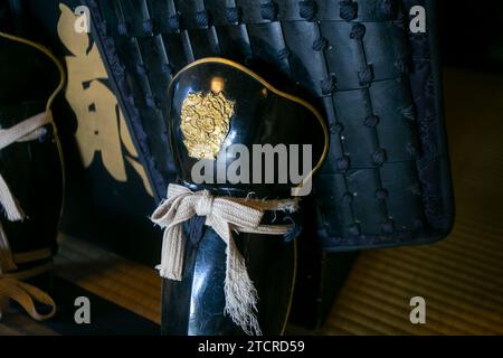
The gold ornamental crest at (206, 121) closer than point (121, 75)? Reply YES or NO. YES
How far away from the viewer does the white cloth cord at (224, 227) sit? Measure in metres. ~0.691 m
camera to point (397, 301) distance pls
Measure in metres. ~0.920 m
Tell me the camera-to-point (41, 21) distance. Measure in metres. ~0.878 m
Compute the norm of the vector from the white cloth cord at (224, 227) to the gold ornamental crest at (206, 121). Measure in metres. ~0.092 m
